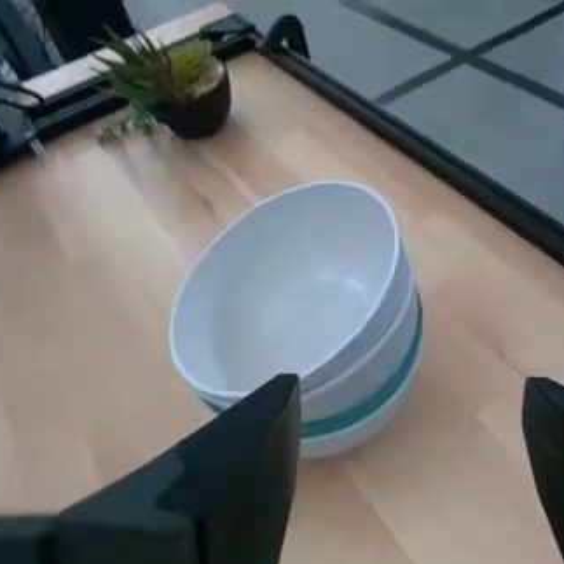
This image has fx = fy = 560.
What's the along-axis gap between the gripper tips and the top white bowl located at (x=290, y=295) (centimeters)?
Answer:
roughly 26.6 centimeters
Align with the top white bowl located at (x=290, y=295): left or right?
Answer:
left
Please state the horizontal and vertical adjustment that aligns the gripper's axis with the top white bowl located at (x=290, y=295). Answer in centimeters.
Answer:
left by 6.1 centimeters and down by 6.8 centimeters
